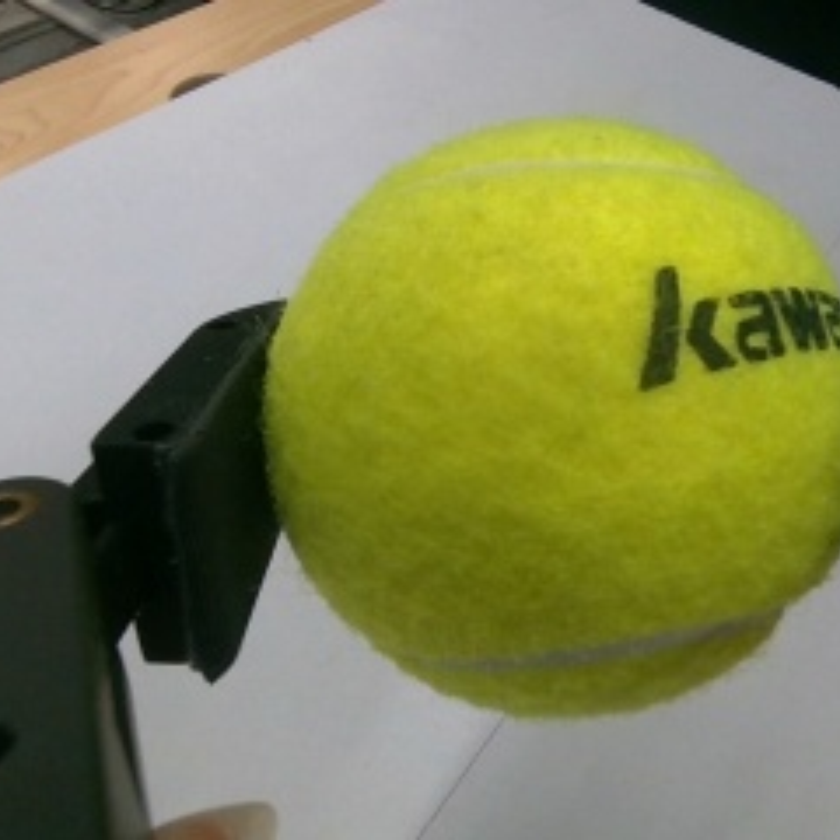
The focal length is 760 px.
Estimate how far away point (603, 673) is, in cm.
7.6
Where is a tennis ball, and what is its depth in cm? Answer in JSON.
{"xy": [568, 400], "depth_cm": 6.8}
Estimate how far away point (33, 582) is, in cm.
6.2
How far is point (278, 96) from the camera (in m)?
0.383
